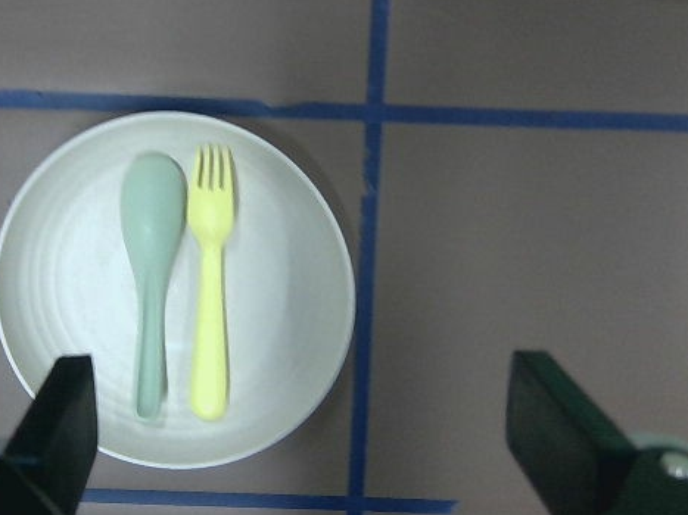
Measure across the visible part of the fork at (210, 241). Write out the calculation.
Physical size ≈ 16.0 cm
Edge pixels: (210, 144), (210, 420)
Apparent size = 420 - 144 = 276 px
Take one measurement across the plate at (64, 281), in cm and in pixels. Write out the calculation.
Physical size ≈ 20.9 cm
Edge pixels: (31, 175), (320, 402)
Apparent size = √((320 - 31)² + (402 - 175)²) = 367 px
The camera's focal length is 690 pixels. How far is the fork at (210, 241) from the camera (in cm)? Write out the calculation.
Depth = focal length × physical size / apparent size = 690 × 16.0 / 276 = 40.0 cm
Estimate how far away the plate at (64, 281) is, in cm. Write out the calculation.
Depth = focal length × physical size / apparent size = 690 × 20.9 / 367 = 39.3 cm
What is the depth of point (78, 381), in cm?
13.1
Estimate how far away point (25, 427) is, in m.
0.114
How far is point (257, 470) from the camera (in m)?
0.422
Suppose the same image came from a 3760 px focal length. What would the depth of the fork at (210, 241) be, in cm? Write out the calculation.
Depth = focal length × physical size / apparent size = 3760 × 16.0 / 276 = 218.0 cm
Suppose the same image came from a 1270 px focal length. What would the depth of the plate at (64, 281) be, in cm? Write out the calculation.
Depth = focal length × physical size / apparent size = 1270 × 20.9 / 367 = 72.3 cm
